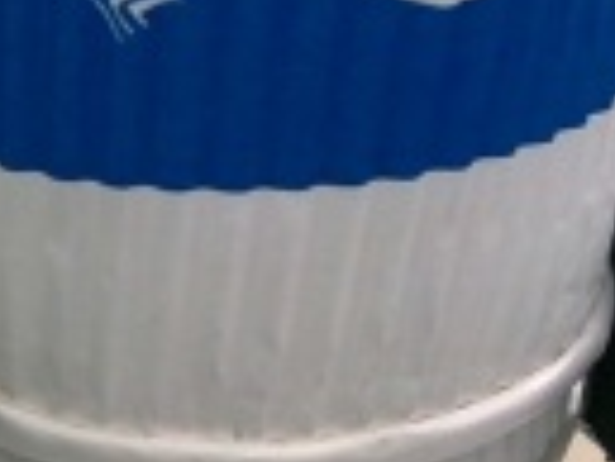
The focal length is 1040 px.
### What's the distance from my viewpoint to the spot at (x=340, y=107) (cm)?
I'd say 7.4 cm.

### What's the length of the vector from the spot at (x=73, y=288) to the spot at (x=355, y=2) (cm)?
Around 2.9 cm.

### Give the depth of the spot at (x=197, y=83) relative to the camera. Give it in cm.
The depth is 7.2 cm.

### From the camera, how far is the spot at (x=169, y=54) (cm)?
It's roughly 7.1 cm from the lens.

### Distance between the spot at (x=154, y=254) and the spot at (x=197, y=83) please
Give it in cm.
I'd say 1.3 cm.

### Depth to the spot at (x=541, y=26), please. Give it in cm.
Roughly 7.9 cm from the viewpoint.

